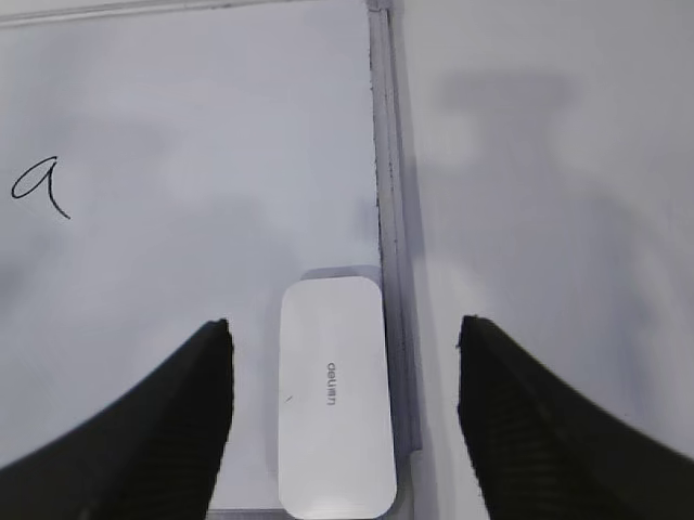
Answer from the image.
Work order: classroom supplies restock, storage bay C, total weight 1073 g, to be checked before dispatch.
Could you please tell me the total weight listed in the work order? The total weight listed is 1073 g.
Please tell me the depth of the spot at pixel (437,504) as seen from the camera. In cm, please. Use a full sentence. As far as I can tell, the spot at pixel (437,504) is 29.8 cm from the camera.
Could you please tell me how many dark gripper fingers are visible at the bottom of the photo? Two gripper fingers
how far away is the spot at pixel (622,257) from the spot at (195,130)
In cm, please. Use a full sentence. Between the spot at (195,130) and the spot at pixel (622,257), the distance is 32.8 cm.
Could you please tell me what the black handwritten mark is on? The black handwritten mark is on the whiteboard.
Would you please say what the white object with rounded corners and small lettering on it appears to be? It appears to be a whiteboard eraser.
